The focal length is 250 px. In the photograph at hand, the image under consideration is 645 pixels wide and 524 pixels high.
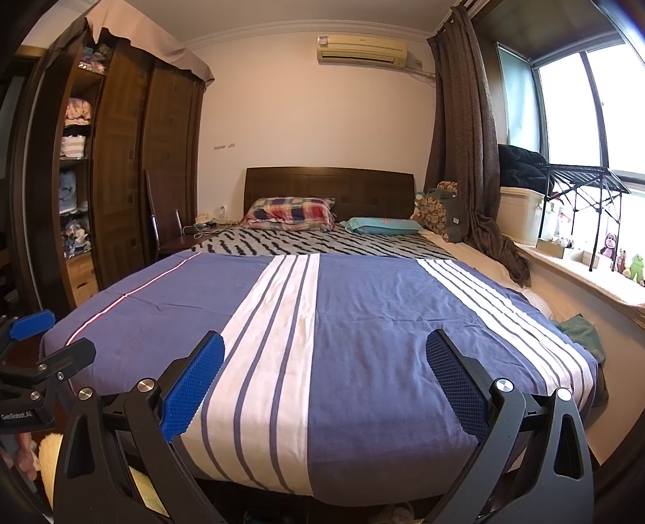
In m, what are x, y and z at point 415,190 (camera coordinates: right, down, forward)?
(0.811, -0.624, 2.030)

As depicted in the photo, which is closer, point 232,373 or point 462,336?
point 232,373

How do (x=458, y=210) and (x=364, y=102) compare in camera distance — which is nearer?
(x=458, y=210)

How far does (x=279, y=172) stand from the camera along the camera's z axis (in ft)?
6.651

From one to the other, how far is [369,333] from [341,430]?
0.245m

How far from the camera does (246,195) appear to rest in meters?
2.060

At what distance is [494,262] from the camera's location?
1084mm

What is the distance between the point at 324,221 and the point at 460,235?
95.2 cm

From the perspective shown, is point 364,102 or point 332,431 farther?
point 364,102

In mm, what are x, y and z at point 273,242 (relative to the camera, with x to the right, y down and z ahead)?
(-277, -109, 1404)

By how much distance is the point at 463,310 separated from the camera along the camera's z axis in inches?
24.09

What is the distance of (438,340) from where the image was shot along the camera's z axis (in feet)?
0.305

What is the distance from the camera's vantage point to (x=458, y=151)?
1440mm

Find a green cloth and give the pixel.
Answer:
[583,332]

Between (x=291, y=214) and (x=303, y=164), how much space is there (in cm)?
60.2

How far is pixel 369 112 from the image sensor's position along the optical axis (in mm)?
1916

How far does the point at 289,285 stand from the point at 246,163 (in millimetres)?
1729

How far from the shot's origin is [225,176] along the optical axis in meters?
2.109
